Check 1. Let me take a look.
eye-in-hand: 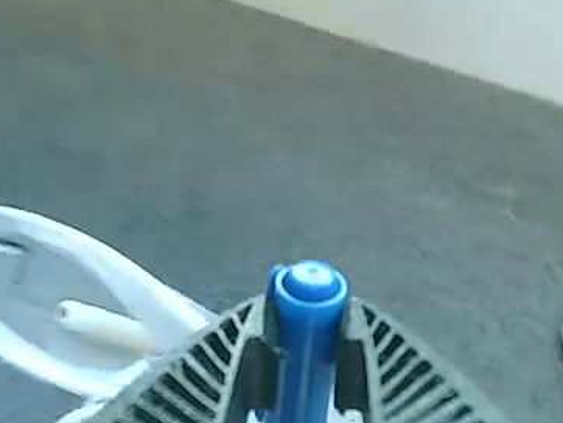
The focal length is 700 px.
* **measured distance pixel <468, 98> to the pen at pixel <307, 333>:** 41.7 cm
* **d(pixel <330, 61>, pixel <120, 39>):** 17.7 cm
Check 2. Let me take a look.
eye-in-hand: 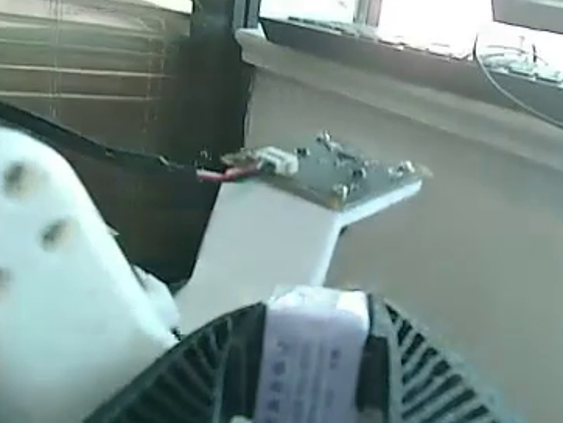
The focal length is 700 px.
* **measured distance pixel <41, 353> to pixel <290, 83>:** 58.0 cm
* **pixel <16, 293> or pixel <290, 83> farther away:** Pixel <290, 83>
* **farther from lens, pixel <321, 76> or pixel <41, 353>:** Pixel <321, 76>
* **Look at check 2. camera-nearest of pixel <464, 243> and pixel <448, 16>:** Pixel <464, 243>
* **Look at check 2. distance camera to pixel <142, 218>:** 73.8 cm
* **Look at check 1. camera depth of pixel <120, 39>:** 58.9 cm
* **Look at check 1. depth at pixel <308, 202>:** 47.0 cm
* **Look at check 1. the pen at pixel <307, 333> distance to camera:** 12.4 cm
